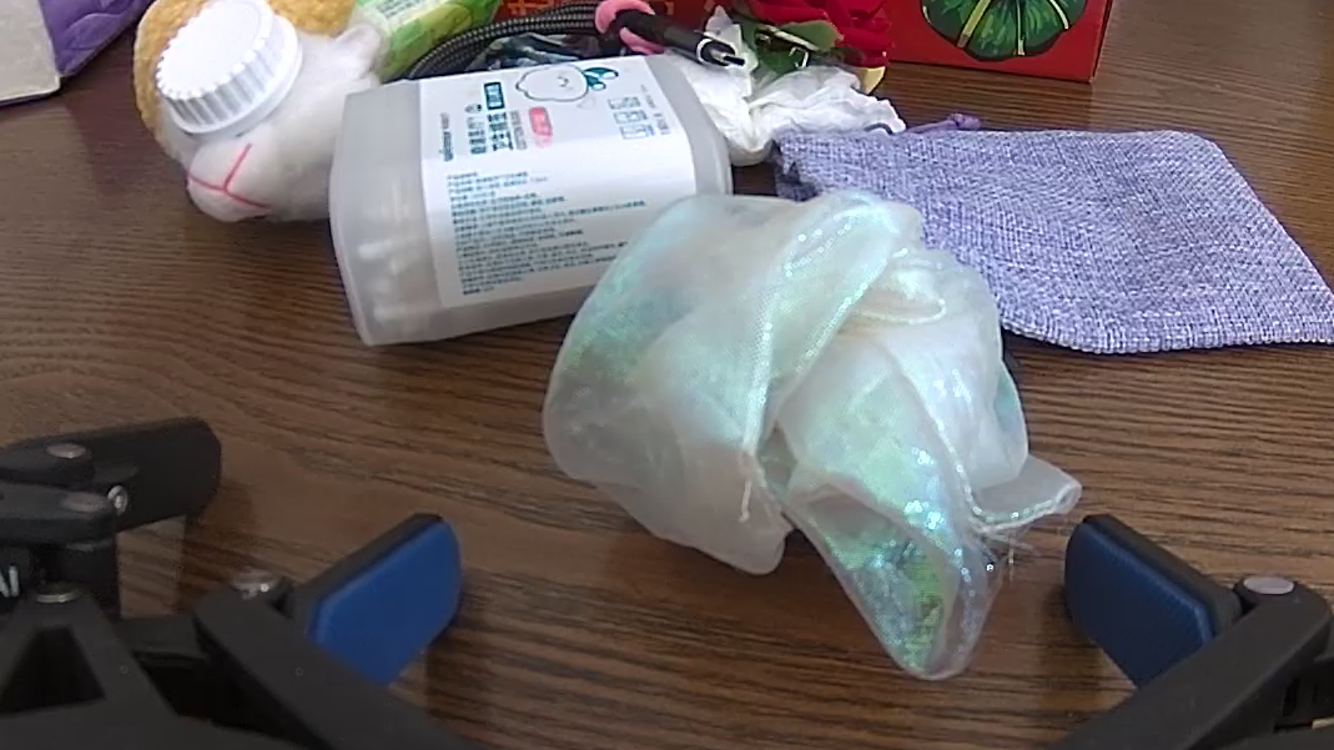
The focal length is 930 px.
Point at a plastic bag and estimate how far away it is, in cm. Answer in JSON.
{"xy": [774, 368], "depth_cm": 10.9}
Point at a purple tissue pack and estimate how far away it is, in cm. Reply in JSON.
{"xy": [11, 25], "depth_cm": 30.2}
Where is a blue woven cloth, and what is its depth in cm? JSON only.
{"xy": [1107, 245], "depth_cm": 22.0}
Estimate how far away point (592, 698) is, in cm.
13.5
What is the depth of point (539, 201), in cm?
17.8
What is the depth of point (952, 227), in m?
0.22
